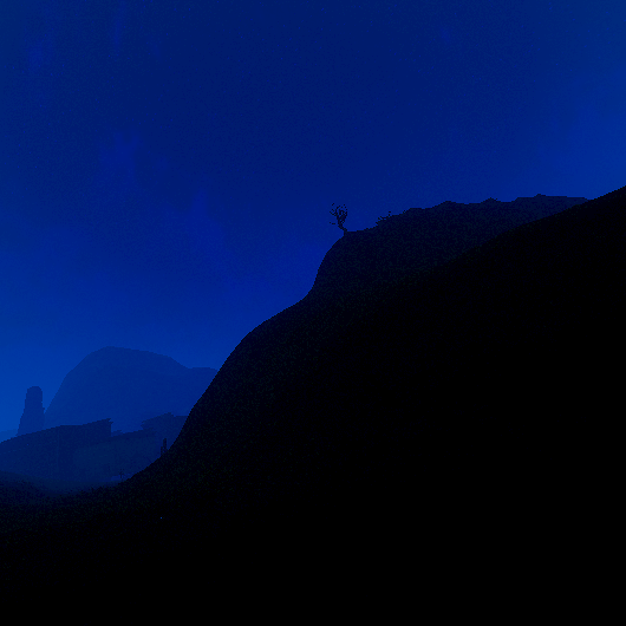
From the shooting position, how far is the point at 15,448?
73741 millimetres

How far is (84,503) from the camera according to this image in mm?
20463

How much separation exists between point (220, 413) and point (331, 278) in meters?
17.4

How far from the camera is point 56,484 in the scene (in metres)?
53.9

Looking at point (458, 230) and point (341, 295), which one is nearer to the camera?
point (341, 295)

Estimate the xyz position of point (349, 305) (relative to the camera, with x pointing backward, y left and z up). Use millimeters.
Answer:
(-22908, -2199, 474)

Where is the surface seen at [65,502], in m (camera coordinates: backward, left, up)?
(-25.27, 16.56, -12.69)

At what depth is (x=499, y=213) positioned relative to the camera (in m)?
37.8

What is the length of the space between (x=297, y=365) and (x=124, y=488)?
12.9m

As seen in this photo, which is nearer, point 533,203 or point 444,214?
point 444,214

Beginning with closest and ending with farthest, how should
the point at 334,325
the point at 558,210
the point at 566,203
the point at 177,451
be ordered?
the point at 334,325 → the point at 177,451 → the point at 558,210 → the point at 566,203

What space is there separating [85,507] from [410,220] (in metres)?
34.6

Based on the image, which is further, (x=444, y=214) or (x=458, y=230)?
(x=444, y=214)

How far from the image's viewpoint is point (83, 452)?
70495mm

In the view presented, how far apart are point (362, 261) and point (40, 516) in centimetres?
2967

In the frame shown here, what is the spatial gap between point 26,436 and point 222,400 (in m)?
70.6

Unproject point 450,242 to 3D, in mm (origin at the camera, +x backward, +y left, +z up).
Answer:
(-32877, -11970, 6114)

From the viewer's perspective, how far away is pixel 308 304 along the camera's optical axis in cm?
3053

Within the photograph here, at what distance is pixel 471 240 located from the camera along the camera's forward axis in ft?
104

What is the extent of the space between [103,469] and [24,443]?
1931cm

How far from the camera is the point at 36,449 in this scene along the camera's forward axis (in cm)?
7185

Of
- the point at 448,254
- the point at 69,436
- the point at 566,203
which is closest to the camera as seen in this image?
the point at 448,254

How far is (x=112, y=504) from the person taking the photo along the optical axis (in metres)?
16.2
